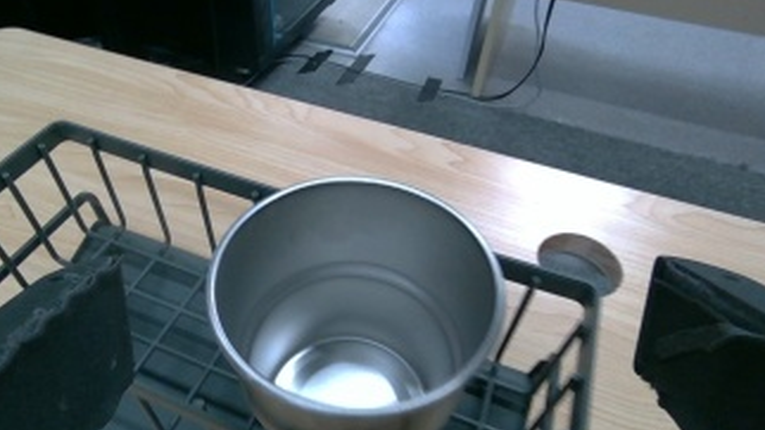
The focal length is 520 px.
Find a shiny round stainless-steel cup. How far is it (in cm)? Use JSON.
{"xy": [355, 283], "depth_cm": 18.7}
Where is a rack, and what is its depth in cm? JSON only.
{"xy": [89, 195], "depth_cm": 25.5}
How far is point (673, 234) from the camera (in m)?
0.327
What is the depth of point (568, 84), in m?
1.701
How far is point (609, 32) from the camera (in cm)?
194.0
